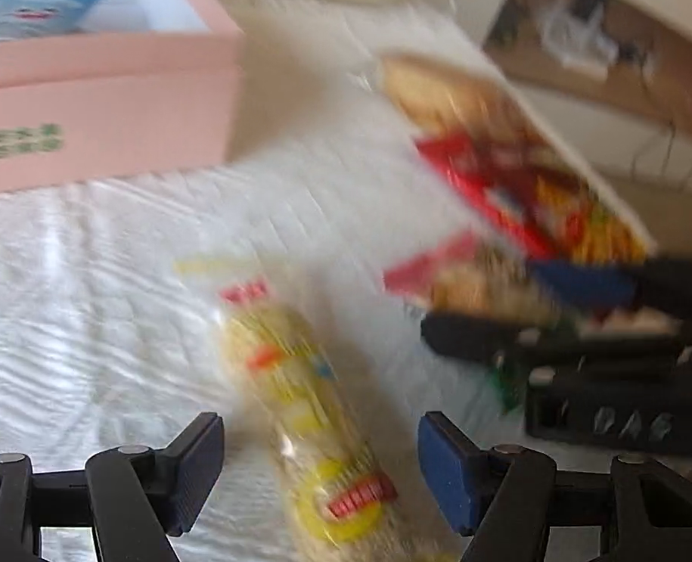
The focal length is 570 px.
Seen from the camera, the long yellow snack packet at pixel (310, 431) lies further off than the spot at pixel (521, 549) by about 8.8 cm.
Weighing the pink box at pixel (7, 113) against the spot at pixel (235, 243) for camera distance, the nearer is the pink box at pixel (7, 113).
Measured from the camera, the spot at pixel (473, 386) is 21.1 cm away.
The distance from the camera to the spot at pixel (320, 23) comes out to 41.5 cm.
